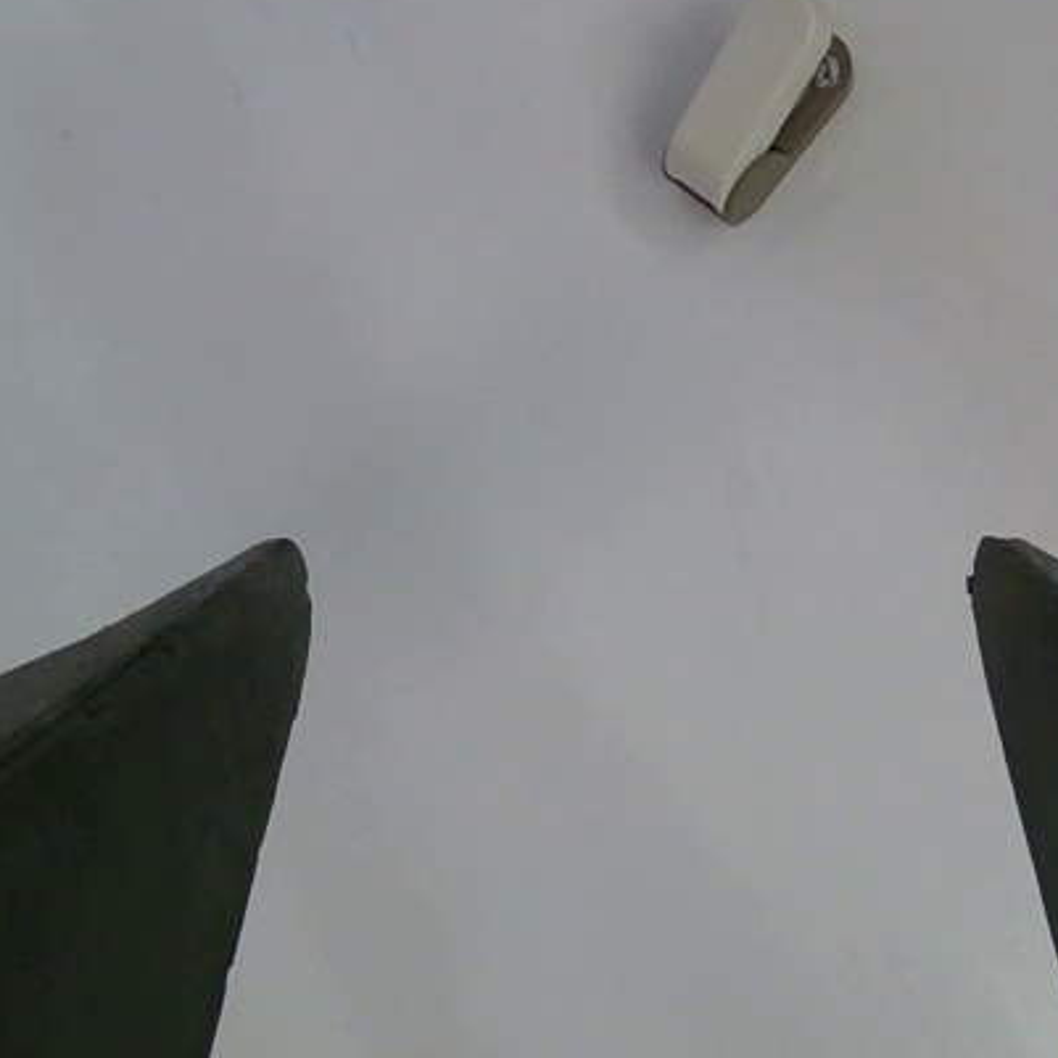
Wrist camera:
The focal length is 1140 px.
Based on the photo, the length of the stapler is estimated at 6.2 centimetres.
